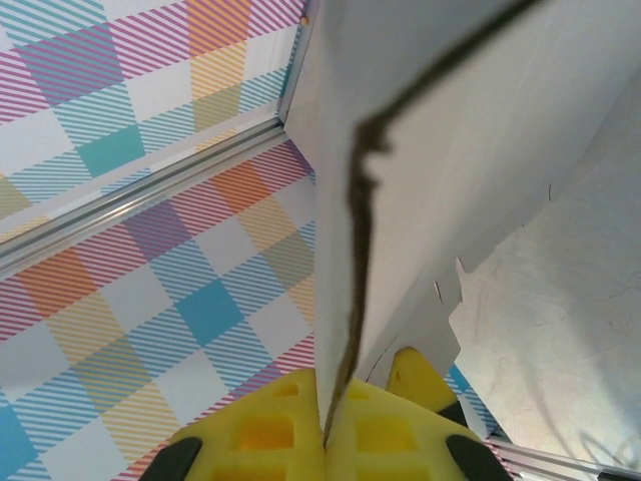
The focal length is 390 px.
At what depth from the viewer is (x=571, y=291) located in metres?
0.417

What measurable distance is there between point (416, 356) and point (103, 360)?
0.561 meters

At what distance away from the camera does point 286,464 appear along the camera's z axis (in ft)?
0.187

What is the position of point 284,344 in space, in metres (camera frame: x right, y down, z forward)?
(-0.054, 0.180, 0.692)

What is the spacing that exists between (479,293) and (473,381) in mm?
213

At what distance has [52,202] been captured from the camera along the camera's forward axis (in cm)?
59.7

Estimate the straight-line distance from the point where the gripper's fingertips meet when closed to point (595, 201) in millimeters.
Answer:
365

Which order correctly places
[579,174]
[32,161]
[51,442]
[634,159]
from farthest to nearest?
[51,442]
[32,161]
[579,174]
[634,159]

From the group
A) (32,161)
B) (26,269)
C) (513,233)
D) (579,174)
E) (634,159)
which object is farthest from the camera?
(26,269)

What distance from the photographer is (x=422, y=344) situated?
254mm

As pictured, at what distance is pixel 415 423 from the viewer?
0.223 ft

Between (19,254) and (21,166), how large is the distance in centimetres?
18.5

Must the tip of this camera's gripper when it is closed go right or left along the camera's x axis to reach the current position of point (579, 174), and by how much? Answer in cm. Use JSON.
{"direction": "right", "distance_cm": 23.4}

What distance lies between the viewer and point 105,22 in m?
0.396

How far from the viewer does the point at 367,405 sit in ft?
0.239

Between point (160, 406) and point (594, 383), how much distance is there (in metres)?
0.598

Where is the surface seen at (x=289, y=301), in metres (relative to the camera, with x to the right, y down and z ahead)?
(-0.047, 0.108, 0.718)

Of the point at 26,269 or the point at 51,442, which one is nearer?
the point at 51,442

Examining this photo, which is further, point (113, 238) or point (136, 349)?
point (113, 238)

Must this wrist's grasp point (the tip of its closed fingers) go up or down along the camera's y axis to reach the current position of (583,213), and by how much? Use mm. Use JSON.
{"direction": "up", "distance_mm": 61}

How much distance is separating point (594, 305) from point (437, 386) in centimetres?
28.4

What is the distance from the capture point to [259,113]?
0.742 meters

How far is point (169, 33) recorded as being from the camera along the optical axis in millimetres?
456

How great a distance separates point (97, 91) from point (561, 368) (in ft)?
2.166

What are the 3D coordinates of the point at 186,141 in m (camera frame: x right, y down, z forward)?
(-0.222, -0.172, 0.675)

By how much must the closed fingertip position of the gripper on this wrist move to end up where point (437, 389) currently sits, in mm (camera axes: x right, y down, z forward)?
(67, 48, 129)

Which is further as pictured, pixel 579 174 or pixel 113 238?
pixel 113 238
